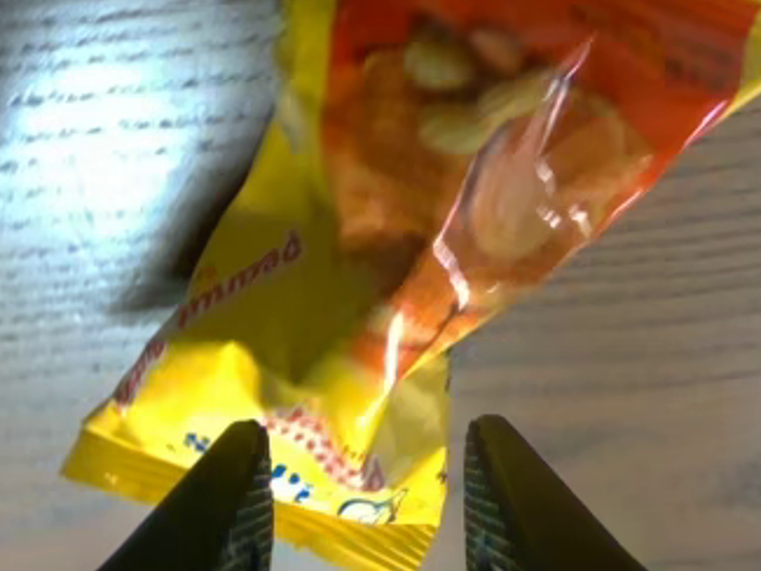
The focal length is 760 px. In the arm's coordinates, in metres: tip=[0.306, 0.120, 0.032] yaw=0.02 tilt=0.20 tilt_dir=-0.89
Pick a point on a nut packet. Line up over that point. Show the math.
Nut packet: pixel (549, 1)
Where the gripper would land: (346, 397)
Error right in the picture ≈ 0.023 m
Error up in the picture ≈ 0.054 m
Picture right, in the arm's axes = (cos(yaw), sin(yaw)) = (cos(0.02), sin(0.02)) = (1.000, 0.020)
Picture up, in the arm's axes = (-sin(yaw), cos(yaw)) = (-0.020, 1.000)
Move = error right × picture right + error up × picture up = 0.023 × (1.000, 0.020) + 0.054 × (-0.020, 1.000) = (0.022, 0.054) m
New position = tip + move = (0.306, 0.120) + (0.022, 0.054) = (0.328, 0.174) m
Distance to move = √(0.022² + 0.054²) = 0.058 m
Already lined up (within 0.02 m)? 0.058 ≥ 0.02, so no
